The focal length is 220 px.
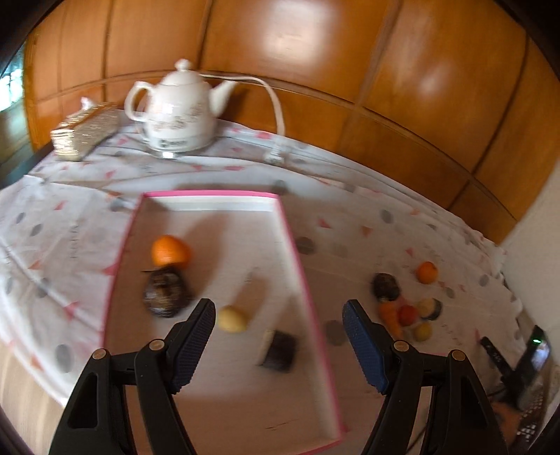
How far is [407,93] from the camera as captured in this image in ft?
1.031

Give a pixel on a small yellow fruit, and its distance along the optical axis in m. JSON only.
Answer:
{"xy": [231, 319], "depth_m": 0.171}

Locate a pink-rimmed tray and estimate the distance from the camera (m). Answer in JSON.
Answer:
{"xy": [265, 257], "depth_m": 0.248}

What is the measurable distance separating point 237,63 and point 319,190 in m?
0.343

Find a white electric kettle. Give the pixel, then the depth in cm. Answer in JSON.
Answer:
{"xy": [177, 112], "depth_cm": 29.6}

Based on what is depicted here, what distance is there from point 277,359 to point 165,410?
4.59 inches

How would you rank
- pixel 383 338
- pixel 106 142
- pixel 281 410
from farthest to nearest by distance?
1. pixel 106 142
2. pixel 281 410
3. pixel 383 338

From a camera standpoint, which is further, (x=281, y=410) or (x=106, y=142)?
(x=106, y=142)

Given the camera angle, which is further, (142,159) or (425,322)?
(142,159)

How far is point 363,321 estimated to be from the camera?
3.50 inches

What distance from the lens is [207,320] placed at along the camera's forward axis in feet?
0.317

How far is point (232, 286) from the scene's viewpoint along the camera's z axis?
21.3cm

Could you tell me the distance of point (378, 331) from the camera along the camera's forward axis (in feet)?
0.263

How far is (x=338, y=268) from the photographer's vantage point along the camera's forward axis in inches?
10.54

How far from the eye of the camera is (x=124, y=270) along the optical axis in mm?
178

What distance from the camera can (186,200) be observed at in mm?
260

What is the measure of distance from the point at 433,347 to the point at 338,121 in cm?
46.5

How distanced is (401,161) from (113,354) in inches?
24.19

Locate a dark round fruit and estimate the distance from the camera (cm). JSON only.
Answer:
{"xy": [165, 292], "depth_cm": 16.2}

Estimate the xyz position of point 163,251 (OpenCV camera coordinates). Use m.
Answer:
(-0.107, 0.007, 0.182)

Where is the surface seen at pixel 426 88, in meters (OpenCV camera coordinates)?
(0.321, -0.337, 0.288)

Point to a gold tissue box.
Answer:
[84, 131]

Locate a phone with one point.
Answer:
(536, 356)
